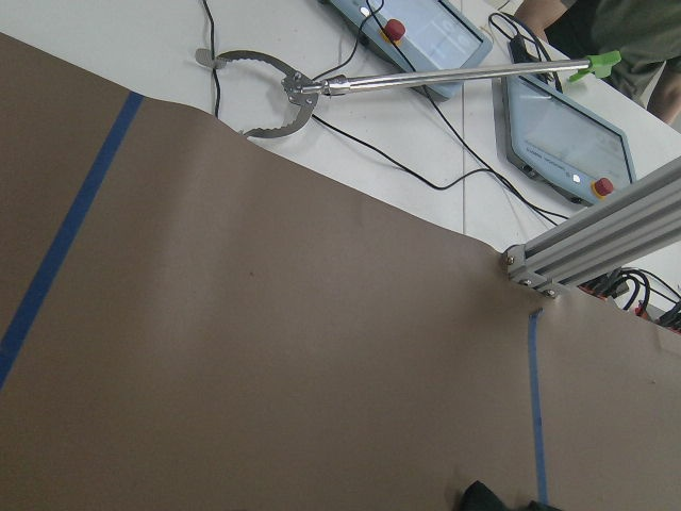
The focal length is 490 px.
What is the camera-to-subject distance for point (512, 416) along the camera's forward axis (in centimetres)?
42.1

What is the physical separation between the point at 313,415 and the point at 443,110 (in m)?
0.561

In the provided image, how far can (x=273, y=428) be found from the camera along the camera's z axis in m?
0.322

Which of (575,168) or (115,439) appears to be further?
(575,168)

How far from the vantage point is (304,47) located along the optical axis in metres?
0.661

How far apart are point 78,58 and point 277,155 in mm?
247

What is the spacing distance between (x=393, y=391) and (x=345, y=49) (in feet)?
1.685

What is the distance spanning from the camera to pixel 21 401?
0.263m

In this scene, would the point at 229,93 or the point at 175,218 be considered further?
the point at 229,93

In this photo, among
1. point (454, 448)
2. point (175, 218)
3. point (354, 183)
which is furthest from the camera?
point (354, 183)

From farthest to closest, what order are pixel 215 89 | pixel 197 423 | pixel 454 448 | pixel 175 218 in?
pixel 215 89 → pixel 454 448 → pixel 175 218 → pixel 197 423

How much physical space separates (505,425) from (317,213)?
237 mm

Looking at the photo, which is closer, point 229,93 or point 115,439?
point 115,439

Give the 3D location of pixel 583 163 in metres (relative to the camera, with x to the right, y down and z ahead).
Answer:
(0.409, -0.160, 0.834)

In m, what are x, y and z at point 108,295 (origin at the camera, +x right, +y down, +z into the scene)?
(-0.145, 0.023, 0.307)

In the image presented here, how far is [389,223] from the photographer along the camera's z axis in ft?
1.477

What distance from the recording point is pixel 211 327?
33.0cm

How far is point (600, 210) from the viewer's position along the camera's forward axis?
0.414 m

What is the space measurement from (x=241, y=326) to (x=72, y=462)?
4.89 inches

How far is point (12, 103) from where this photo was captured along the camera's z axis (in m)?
0.329

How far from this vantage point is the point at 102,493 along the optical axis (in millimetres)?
264

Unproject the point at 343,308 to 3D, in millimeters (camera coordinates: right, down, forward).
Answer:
(2, 39, 387)

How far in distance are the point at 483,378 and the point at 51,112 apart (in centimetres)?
39.0
